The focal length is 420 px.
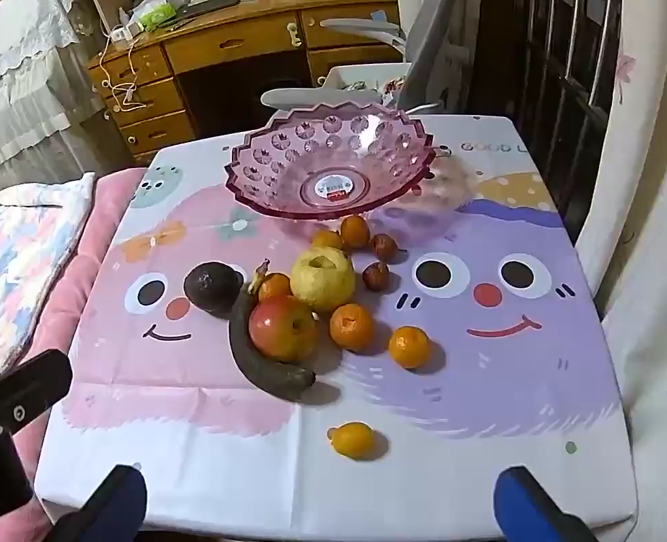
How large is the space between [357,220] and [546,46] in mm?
689

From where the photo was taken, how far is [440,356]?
1.330 ft

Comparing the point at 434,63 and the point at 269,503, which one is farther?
the point at 434,63

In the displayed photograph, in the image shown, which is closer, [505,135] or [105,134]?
[505,135]

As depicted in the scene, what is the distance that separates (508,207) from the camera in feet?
1.746

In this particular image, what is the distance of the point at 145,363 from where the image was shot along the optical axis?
0.448 m

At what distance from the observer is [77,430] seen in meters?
0.401

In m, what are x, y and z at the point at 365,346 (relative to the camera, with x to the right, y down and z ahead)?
(0.033, 0.077, 0.423)

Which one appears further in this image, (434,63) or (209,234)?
(434,63)

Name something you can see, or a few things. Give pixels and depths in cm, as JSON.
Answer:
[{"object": "small orange fruit", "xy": [353, 439], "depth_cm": 34.2}]

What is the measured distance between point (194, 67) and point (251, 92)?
20.75 inches

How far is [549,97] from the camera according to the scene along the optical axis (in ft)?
2.579

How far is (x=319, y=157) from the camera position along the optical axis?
2.083 feet

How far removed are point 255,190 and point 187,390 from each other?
278 millimetres

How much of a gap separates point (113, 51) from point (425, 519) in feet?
5.708

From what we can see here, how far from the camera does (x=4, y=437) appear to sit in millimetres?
68

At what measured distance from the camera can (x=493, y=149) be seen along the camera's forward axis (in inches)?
24.49

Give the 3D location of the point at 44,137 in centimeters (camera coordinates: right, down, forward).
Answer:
(-120.6, -63.6, 140.9)
